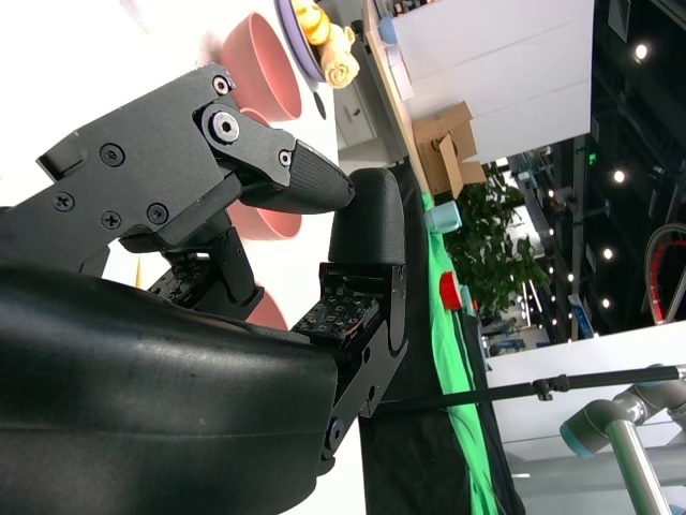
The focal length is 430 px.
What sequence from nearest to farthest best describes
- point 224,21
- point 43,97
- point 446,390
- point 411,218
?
1. point 43,97
2. point 224,21
3. point 446,390
4. point 411,218

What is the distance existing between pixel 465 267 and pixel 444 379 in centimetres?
236.8

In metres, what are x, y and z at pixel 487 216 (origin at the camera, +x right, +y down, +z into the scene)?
(1.193, -0.370, 3.567)

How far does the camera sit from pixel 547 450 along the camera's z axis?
6.255ft

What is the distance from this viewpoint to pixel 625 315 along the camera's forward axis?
166.97 inches

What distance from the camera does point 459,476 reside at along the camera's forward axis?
2.705 ft

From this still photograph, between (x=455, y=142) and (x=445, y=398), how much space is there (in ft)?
5.38

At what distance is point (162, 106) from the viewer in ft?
0.26

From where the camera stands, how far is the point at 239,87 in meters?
0.47

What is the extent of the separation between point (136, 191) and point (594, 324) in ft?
16.76

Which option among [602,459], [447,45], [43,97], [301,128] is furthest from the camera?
[447,45]

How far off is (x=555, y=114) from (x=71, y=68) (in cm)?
239.5

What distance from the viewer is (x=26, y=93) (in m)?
0.23

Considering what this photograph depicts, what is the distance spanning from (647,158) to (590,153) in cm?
79.3

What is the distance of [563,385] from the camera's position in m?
0.81

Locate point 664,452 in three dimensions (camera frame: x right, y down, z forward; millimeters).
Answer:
(1090, 658, 1431)

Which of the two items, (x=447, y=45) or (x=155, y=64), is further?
(x=447, y=45)

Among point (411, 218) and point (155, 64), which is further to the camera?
point (411, 218)

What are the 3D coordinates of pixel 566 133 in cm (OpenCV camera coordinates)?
(120.1, -68.8, 228.2)

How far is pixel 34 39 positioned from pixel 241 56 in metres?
0.23

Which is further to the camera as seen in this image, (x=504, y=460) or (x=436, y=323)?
(x=504, y=460)

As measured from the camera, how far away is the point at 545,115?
2200mm

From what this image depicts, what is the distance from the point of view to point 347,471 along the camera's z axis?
0.50m
